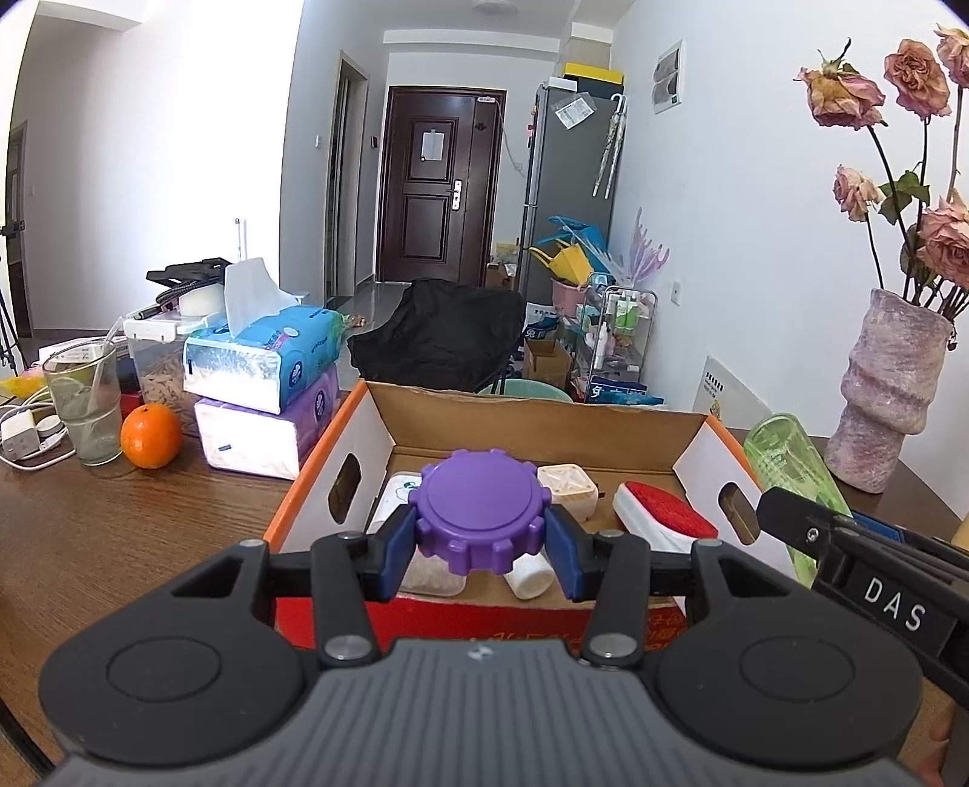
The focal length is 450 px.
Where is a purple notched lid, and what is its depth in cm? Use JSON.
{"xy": [479, 518], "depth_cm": 14.1}
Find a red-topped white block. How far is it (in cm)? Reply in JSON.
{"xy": [664, 515], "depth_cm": 26.2}
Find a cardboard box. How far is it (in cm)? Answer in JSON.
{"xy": [533, 424], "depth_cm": 39.4}
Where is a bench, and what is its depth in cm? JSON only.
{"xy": [122, 545], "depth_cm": 24.6}
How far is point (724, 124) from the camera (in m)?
1.185
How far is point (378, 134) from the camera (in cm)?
373.5
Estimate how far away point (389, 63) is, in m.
3.466
